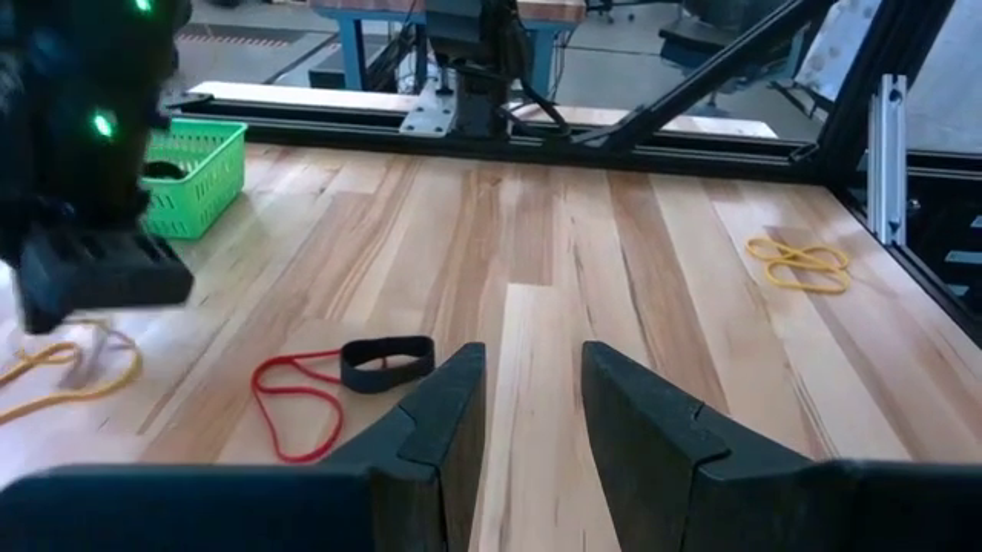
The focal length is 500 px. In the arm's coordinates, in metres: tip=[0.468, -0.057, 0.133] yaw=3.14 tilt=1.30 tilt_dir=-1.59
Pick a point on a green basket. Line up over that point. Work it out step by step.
Green basket: at (203, 198)
Where the gripper would land: below the picture
Offset right in the picture ~ -0.228 m
Offset up in the picture ~ 0.266 m
Picture right, in the arm's axes = (cos(yaw), sin(yaw)) = (cos(3.14), sin(3.14)) = (-1.000, 0.002)
Picture up, in the arm's axes = (-sin(yaw), cos(yaw)) = (-0.002, -1.000)
Move = offset right * picture right + offset up * picture up = -0.228 * (-1.000, 0.002) + 0.266 * (-0.002, -1.000) = (0.227, -0.266) m
Goal = tip + move = (0.468, -0.057) + (0.227, -0.266) = (0.695, -0.323) m
Distance to move = sqrt(0.227**2 + (-0.266)**2) = 0.350 m
Lined up before the move (within 0.02 m)? 0.350 >= 0.02, so no
